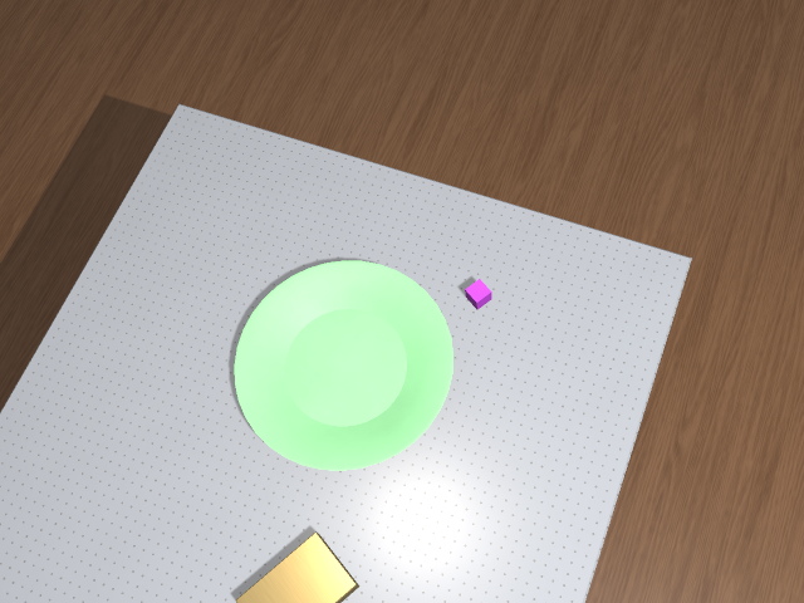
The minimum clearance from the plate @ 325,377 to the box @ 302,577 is 0.05 m.
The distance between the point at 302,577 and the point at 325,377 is 0.17 m.
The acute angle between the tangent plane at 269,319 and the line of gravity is 68°.
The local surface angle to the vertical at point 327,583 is 90°.
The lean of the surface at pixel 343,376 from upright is 90°.
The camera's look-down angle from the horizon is 66°.
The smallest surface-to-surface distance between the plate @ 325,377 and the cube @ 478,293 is 0.03 m.
